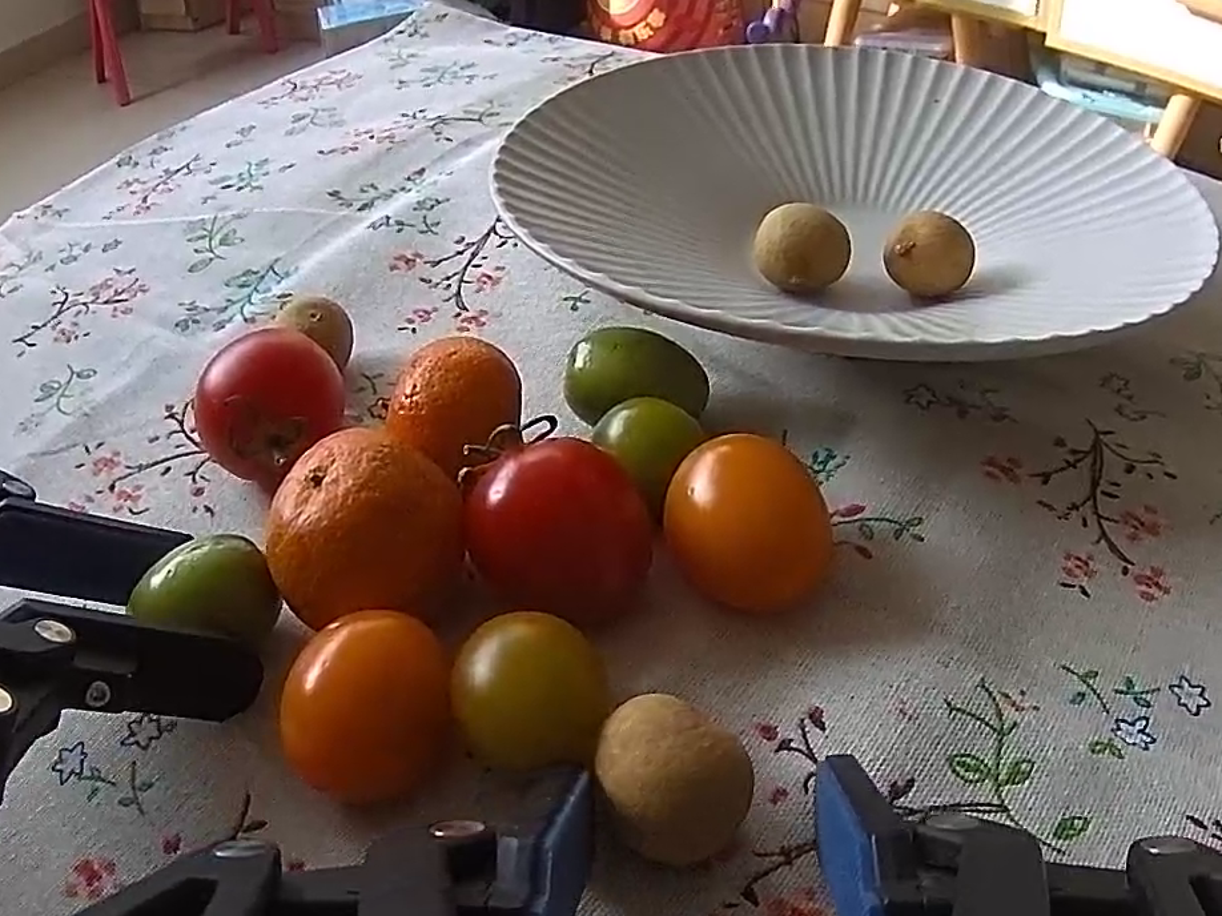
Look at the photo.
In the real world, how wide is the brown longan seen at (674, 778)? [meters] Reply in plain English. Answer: A gripper closing on the brown longan seen at (674, 778) needs an opening of about 0.026 meters.
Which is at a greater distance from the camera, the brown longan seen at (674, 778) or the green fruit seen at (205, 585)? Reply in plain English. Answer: In terms of distance to the camera, between the brown longan seen at (674, 778) and the green fruit seen at (205, 585) the larger belongs to the green fruit.
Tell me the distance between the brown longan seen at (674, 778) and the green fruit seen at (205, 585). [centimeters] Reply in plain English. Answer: The direct distance between the brown longan seen at (674, 778) and the green fruit seen at (205, 585) works out to 9.9 centimeters.
